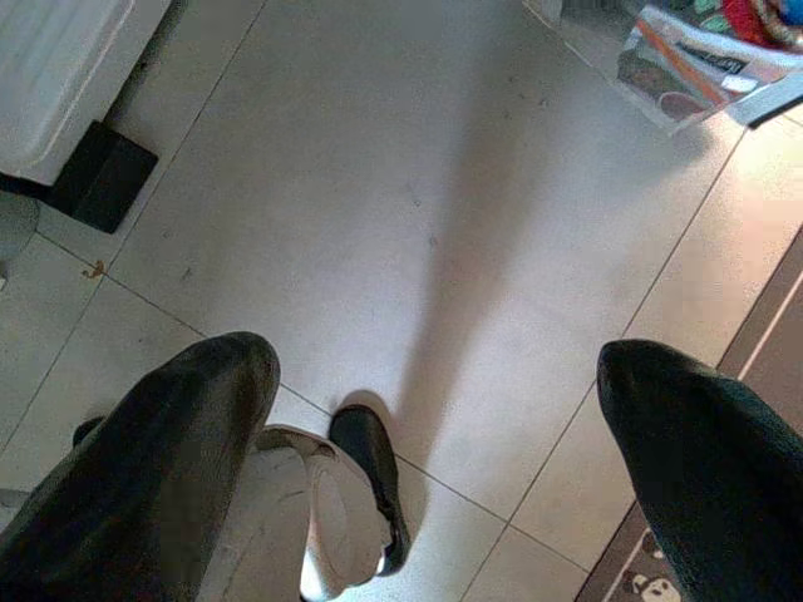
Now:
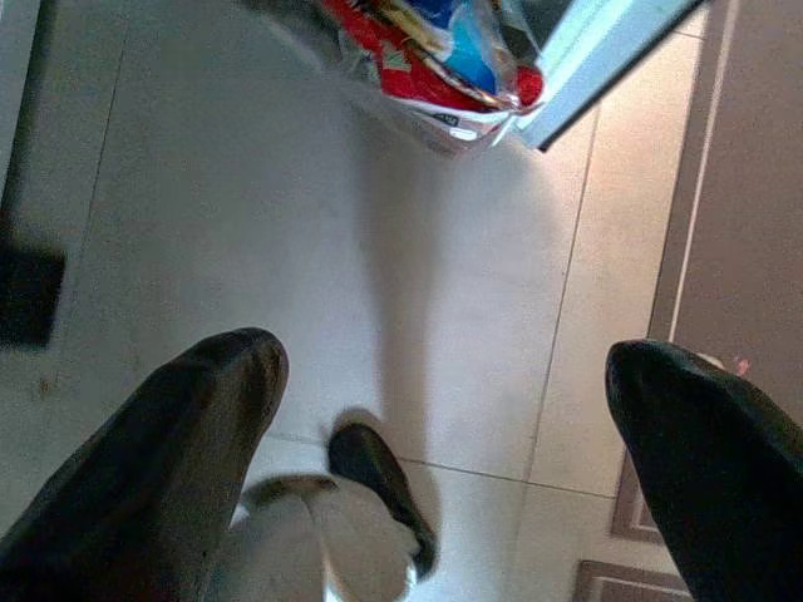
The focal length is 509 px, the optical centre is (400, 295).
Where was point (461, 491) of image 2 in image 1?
[443, 507]
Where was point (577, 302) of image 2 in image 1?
hidden
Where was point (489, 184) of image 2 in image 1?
[576, 224]
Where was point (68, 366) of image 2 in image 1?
[125, 257]
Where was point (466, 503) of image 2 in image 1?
[443, 521]
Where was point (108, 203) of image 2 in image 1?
[212, 120]
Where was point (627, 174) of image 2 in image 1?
[718, 261]
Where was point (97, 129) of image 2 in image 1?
[227, 49]
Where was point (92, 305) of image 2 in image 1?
[165, 208]
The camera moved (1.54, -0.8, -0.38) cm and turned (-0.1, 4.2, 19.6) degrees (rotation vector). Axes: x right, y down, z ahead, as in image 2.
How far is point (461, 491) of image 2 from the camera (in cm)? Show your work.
In image 1: (443, 507)
Lens distortion: small
With the camera's turn undone = (443, 507) rotated by (0.1, -4.2, -19.6) degrees = (474, 484)
Disparity in x = 474 − 461 = 13 px
Pixels from centre = 474 − 400 = 74 px
Depth = (focal length × move right − pixels from centre × move ahead) ÷ disparity = (509 × 1.54 − 74 × (-0.38)) ÷ 13 = (783.86 − (-28.12)) ÷ 13 = 811.98 ÷ 13 = 62.5 cm
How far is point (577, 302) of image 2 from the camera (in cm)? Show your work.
In image 1: hidden, so can't triangulate
Depth ≈ 62.2 cm
